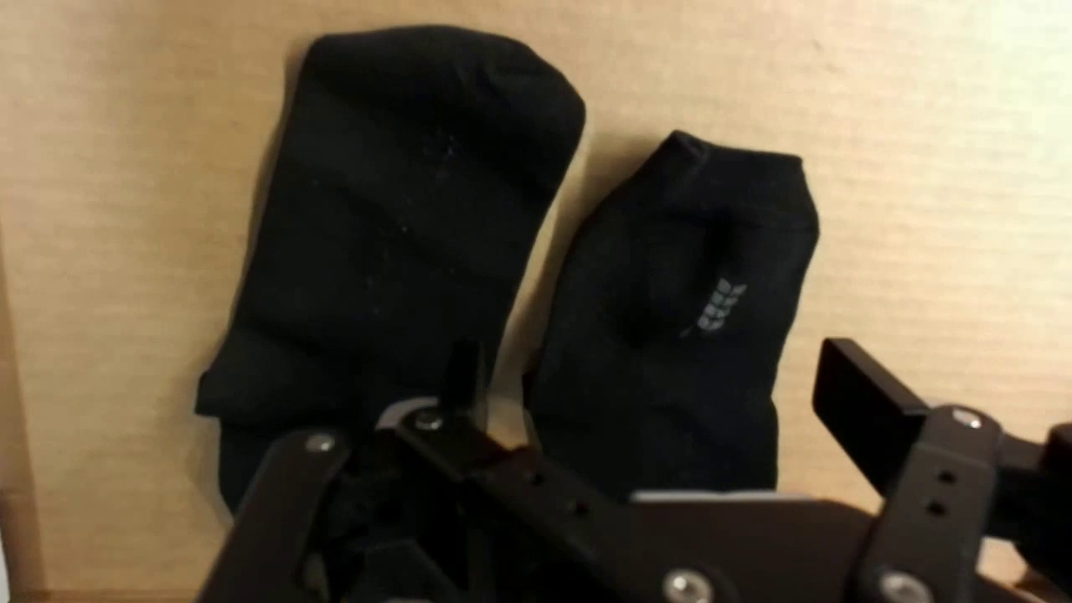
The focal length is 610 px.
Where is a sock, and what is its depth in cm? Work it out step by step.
Location: (649, 383)
Edges: (553, 298), (784, 338)
Size in pixels = sqrt((784 - 553)^2 + (338 - 298)^2) = 234 px
Actual size: about 7.6 cm
Depth = focal length * actual size / size in pixels = 610 * 7.6 / 234 = 19.8 cm
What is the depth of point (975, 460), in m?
0.099
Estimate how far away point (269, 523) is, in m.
0.088
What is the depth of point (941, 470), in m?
0.094
